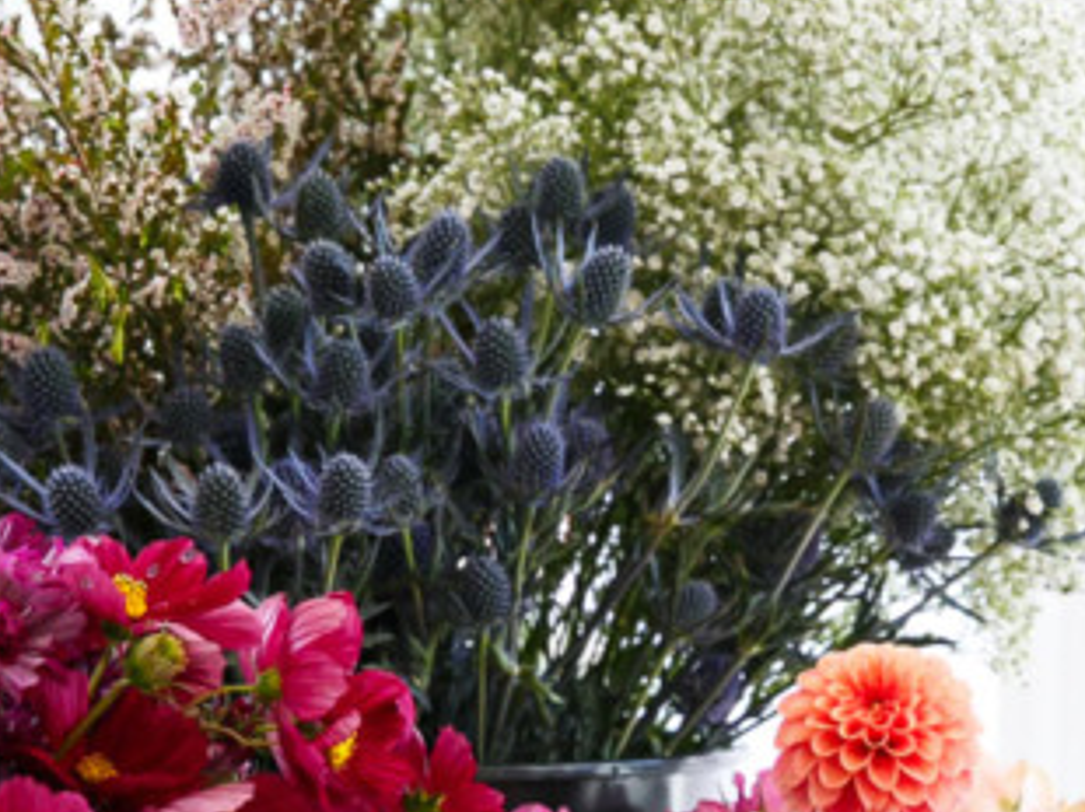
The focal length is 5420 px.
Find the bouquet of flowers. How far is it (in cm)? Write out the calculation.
Pixel: (509, 467)
Opposite edges: (15, 372), (1044, 540)
Size in the image = √((1044 - 15)² + (540 - 372)²) = 1043 px
Physical size ≈ 38.1 cm
Distance = focal length × physical size / size in the image = 5420 × 38.1 / 1043 = 198.0 cm
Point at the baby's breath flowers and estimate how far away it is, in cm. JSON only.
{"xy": [873, 155], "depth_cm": 207.0}
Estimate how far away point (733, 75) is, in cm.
208.7
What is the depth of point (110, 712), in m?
1.57
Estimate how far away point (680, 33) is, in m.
2.08
